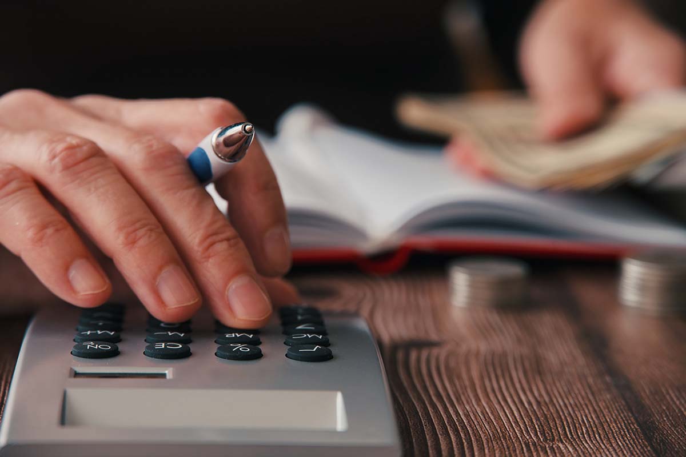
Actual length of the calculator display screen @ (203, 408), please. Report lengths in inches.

3in.

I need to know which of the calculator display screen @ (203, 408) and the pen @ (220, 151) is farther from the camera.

The pen.

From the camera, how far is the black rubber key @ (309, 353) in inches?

14in.

